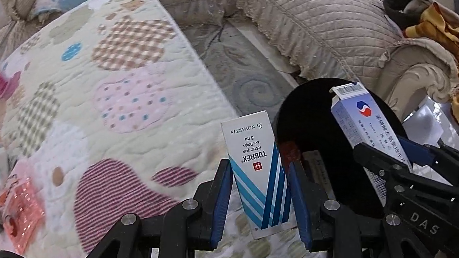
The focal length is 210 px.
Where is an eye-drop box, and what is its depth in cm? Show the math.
Position in the image: (255, 173)
Edges: (235, 182), (281, 168)
Apparent size = sqrt((281 - 235)^2 + (182 - 168)^2) = 48 px
True size: about 2.6 cm
Depth = focal length * true size / apparent size = 210 * 2.6 / 48 = 11.4 cm
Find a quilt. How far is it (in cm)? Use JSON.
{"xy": [105, 85], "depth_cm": 19.6}
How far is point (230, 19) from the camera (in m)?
1.079
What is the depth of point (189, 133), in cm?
18.7
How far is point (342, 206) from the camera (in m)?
0.076
